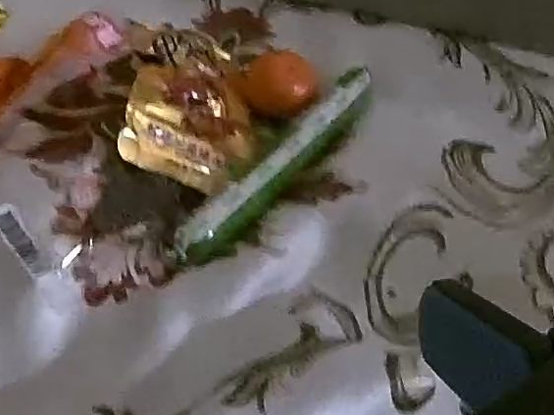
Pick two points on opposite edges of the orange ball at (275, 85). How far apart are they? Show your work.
Actual size ≈ 3.5 cm
Edges: (248, 104), (310, 63)
Size in the image = √((310 − 248)² + (104 − 63)²) = 74 px
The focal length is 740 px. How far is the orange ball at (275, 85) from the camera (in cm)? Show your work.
Distance from the camera = focal length × actual size / size in the image = 740 × 3.5 / 74 = 35.0 cm
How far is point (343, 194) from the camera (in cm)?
29.3
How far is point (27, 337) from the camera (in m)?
0.23
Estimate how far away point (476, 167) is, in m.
0.30
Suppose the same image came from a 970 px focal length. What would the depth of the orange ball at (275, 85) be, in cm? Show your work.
Distance from the camera = focal length × actual size / size in the image = 970 × 3.5 / 74 = 45.9 cm
